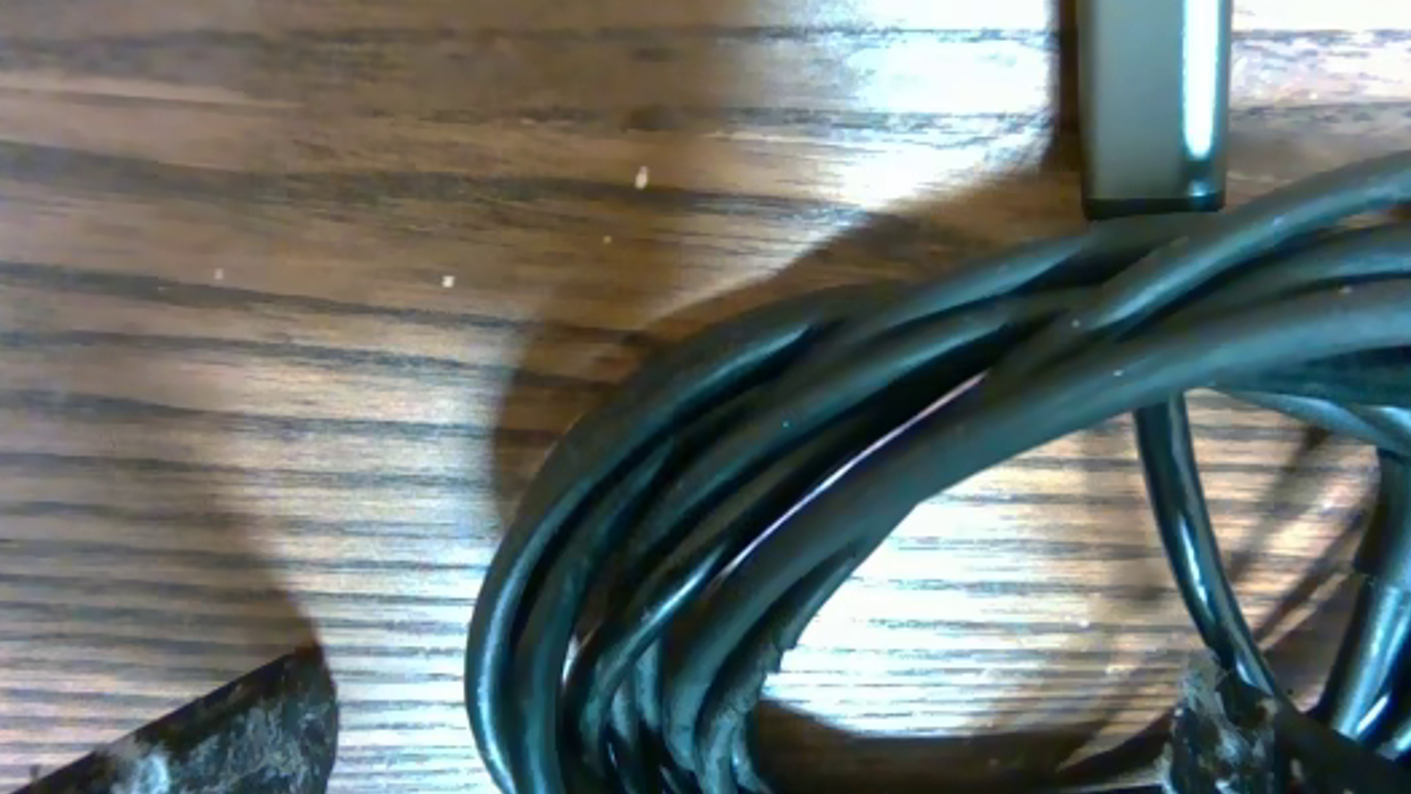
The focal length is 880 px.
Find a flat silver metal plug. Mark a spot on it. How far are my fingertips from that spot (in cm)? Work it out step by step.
Where the fingertips would meet: pixel (754, 707), depth ≈ 9.5 cm
Flat silver metal plug: pixel (1154, 63), depth ≈ 7.0 cm
Forward = object depth - fingertip depth = 7.0 - 9.5 = -2.5 cm
Right of the fingertips ≈ 3.3 cm
Down from the fingertips ≈ -6.1 cm
Straight-line distance = sqrt(forward^2 + right^2 + down^2) = sqrt((-2.5)^2 + 3.3^2 + (-6.1)^2) = 7.4 cm
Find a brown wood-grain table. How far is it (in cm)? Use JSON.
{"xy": [221, 234], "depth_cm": 7.2}
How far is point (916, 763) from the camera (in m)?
0.113
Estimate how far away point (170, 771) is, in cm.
7.0
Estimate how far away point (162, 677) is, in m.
0.092
